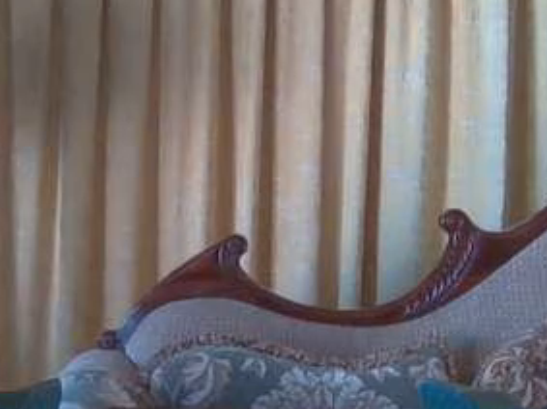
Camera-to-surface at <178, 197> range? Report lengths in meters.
2.5
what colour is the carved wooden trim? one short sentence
the carved wooden trim is reddish brown.
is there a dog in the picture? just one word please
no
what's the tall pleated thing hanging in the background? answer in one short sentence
it's a curtain.
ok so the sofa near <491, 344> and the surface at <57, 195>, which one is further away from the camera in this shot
surface at <57, 195>
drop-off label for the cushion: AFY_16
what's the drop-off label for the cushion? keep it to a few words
AFY_16
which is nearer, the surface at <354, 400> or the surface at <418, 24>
surface at <354, 400>
